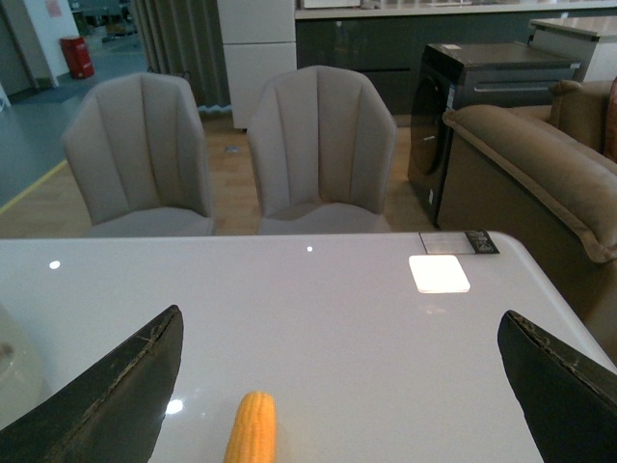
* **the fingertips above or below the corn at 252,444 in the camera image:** above
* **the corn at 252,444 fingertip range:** 316 mm
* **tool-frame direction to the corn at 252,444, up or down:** down
